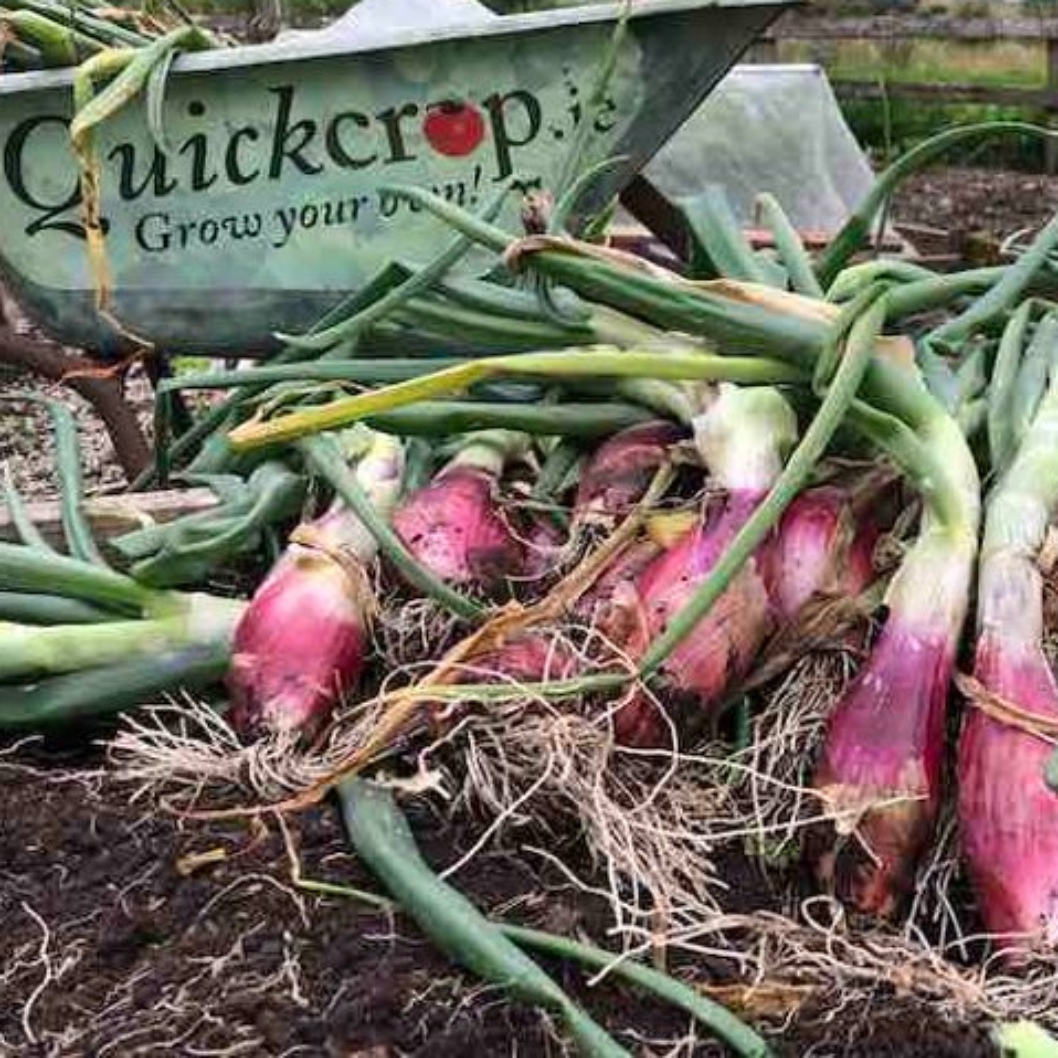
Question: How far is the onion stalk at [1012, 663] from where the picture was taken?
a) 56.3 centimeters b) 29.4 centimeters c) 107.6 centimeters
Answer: c

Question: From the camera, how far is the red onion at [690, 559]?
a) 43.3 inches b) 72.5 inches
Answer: a

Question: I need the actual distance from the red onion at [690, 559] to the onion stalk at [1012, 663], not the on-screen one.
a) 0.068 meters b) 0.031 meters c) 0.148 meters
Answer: c

